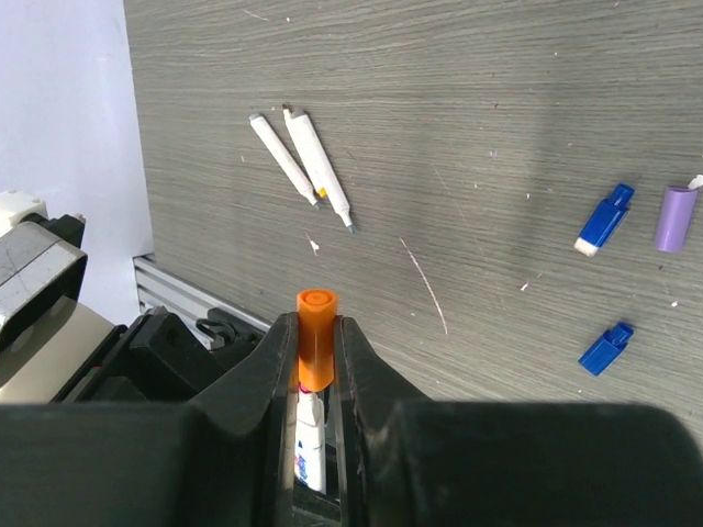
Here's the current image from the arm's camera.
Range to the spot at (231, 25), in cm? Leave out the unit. 43.0
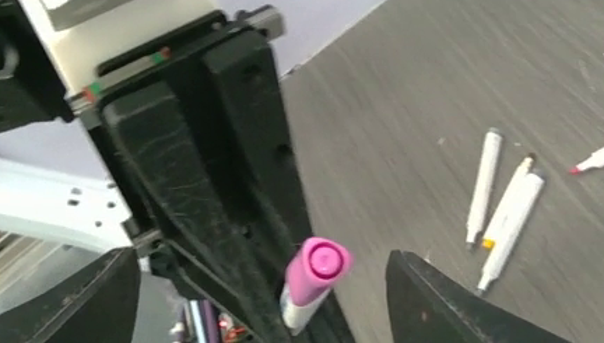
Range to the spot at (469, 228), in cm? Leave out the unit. 49.1
